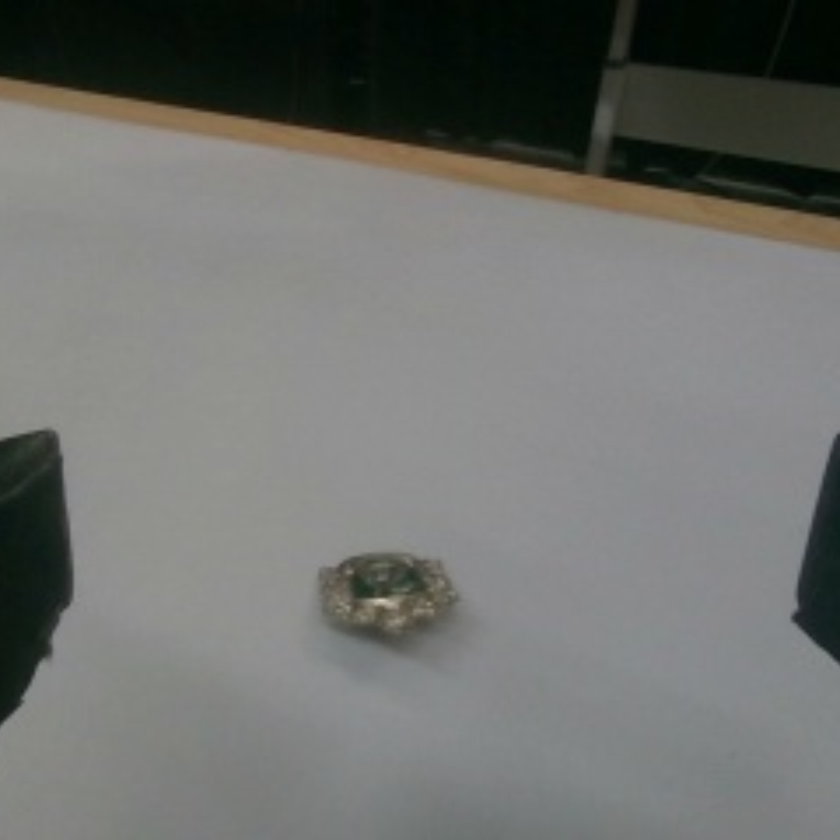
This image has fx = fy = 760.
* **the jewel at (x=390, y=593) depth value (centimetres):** 19
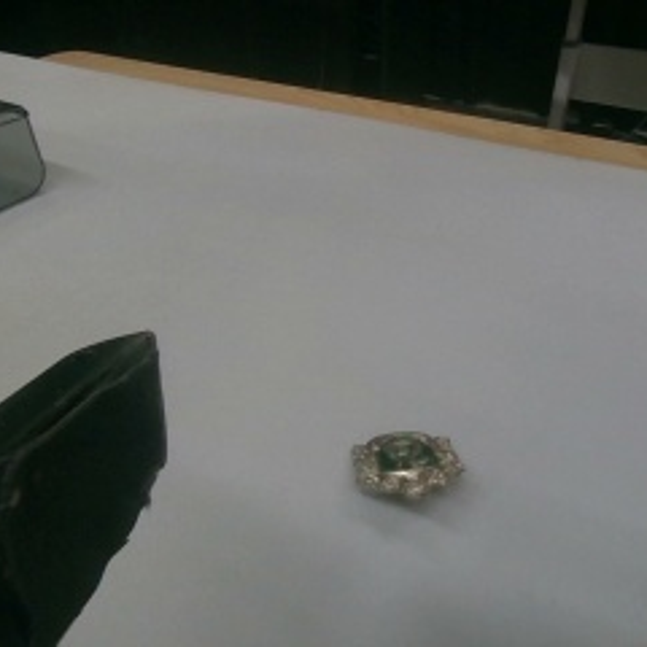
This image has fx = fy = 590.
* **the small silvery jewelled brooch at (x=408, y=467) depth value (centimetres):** 18
